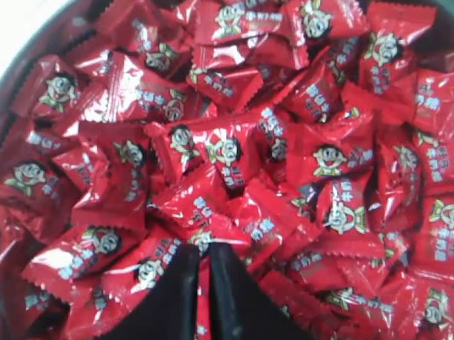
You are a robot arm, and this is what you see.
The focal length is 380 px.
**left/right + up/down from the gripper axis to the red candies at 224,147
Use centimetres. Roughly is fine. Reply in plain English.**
The alignment correction needed for the red candies at 224,147 in gripper coordinates is 1 cm right and 3 cm up.

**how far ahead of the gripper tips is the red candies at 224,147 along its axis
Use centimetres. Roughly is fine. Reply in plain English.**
The forward distance from the fingertips along the approach axis to the red candies at 224,147 is 4 cm.

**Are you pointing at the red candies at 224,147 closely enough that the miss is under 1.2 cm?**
Nope.

